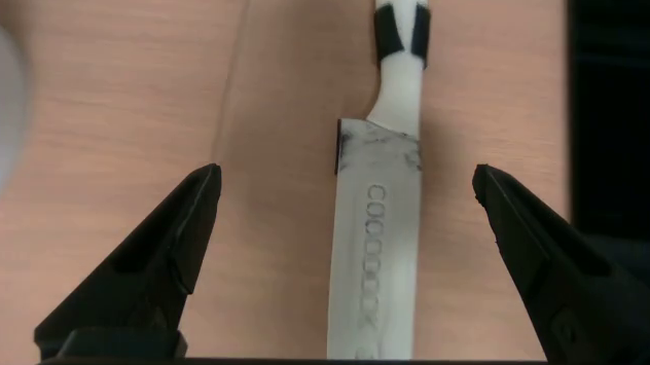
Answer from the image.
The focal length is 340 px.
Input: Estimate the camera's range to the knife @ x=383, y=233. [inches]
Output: Roughly 7.0 in
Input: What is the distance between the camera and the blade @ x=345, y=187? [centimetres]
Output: Roughly 18.6 cm
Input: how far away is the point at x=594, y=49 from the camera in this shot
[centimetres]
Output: Roughly 21.5 cm
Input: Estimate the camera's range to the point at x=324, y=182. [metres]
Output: Roughly 0.197 m
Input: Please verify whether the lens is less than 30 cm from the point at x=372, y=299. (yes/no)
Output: Yes
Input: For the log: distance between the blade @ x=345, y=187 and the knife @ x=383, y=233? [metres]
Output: Roughly 0.032 m
